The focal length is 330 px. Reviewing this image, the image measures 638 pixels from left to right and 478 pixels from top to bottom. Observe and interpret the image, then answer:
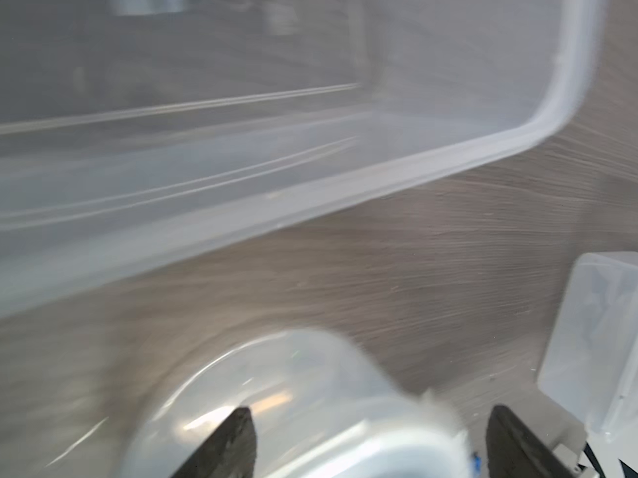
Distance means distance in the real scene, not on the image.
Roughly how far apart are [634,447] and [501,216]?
0.59 metres

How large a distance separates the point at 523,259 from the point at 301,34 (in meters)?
0.25

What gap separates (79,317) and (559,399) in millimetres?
420

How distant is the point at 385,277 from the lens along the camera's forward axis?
0.21 meters

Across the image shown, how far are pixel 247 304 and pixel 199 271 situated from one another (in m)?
0.03

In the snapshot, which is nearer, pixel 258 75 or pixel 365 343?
pixel 258 75

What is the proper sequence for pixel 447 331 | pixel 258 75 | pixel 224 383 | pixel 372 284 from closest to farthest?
pixel 258 75 → pixel 224 383 → pixel 372 284 → pixel 447 331

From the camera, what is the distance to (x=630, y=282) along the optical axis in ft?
0.88

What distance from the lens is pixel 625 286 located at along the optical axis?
27.1cm

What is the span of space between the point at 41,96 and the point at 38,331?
80 mm

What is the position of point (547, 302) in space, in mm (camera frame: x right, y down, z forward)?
(241, 62, 315)

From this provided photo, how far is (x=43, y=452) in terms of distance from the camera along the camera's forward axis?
15.2 cm

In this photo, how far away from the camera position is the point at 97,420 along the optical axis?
0.517 feet

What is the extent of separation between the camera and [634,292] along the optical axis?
0.856ft

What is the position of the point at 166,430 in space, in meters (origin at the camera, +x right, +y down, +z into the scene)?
(-0.071, 0.086, 0.169)

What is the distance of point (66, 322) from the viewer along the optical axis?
14.2 cm

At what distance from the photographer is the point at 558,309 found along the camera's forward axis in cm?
32.9

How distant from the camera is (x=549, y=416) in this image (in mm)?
404

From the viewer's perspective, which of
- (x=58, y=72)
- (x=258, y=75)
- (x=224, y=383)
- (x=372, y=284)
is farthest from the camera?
(x=372, y=284)

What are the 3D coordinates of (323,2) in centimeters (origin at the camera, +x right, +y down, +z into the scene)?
(0.3, -9.8, 14.7)

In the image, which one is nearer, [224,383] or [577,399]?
[224,383]

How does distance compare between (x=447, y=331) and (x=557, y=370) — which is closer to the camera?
(x=447, y=331)

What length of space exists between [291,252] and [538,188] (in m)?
0.22
